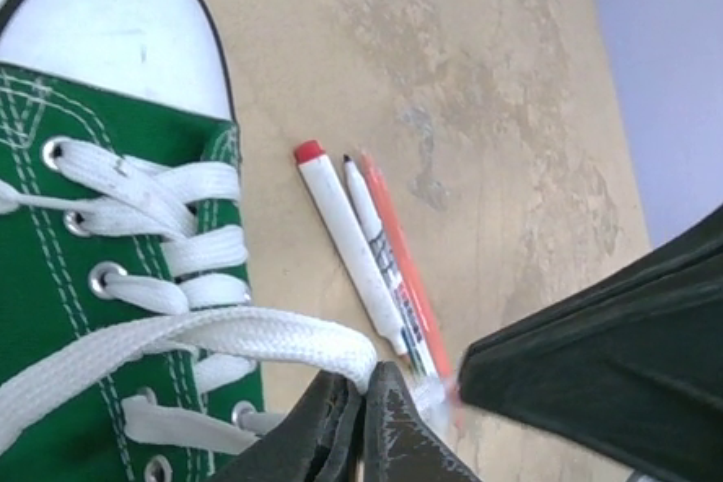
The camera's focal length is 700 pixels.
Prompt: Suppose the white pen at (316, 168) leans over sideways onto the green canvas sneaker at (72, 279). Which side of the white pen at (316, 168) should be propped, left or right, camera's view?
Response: left

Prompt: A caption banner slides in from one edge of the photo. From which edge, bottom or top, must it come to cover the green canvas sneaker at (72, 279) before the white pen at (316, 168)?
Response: bottom

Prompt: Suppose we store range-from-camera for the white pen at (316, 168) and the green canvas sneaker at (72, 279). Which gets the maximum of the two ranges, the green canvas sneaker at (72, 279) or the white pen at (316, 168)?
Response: the white pen

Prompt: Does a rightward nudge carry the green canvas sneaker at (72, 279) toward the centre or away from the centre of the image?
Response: toward the centre

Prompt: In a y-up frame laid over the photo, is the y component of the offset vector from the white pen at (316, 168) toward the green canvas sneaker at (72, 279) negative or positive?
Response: negative

